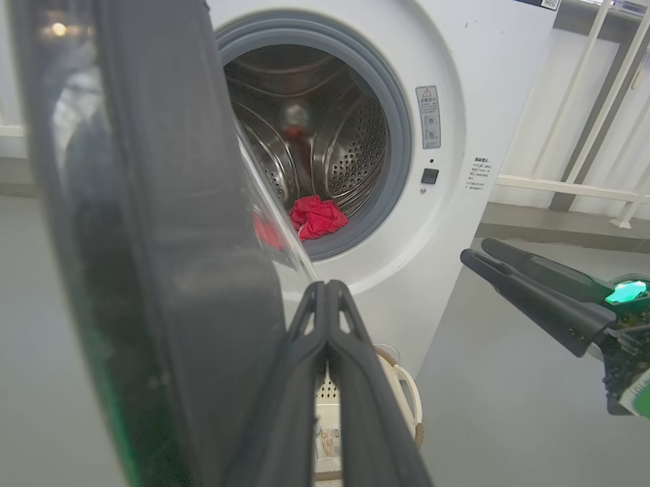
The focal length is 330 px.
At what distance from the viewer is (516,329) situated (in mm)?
923

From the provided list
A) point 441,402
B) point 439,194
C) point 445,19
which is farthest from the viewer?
point 441,402

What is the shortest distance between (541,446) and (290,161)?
2.685ft

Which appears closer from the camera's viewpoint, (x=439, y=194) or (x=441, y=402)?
(x=439, y=194)

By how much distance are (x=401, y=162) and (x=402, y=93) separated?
0.293 feet

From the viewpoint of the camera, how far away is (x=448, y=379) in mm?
740

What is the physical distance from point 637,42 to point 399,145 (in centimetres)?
140.6

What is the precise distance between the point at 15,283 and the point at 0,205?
58.6 cm

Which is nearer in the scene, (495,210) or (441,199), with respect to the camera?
(441,199)

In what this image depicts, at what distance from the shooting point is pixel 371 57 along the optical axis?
401mm

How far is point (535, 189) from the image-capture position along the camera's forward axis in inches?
58.14

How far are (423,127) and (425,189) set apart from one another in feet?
0.291

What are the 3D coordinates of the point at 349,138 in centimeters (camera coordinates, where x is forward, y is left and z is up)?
(78.3, -5.9, 24.5)

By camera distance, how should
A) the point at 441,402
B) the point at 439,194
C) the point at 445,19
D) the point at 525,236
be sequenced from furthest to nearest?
the point at 525,236 > the point at 441,402 > the point at 439,194 > the point at 445,19

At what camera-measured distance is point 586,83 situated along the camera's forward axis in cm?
133.0

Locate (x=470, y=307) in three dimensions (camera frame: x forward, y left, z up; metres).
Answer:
(0.986, -0.446, -0.197)

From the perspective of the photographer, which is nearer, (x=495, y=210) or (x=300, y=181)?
(x=300, y=181)

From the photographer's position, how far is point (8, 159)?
1293 mm

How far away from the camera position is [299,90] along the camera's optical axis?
73.8 cm

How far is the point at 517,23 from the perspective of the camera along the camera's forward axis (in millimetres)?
378

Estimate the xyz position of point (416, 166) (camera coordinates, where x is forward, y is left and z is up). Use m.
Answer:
(0.475, -0.131, 0.110)

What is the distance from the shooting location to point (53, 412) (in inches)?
22.38

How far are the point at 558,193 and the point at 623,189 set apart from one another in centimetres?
25.5
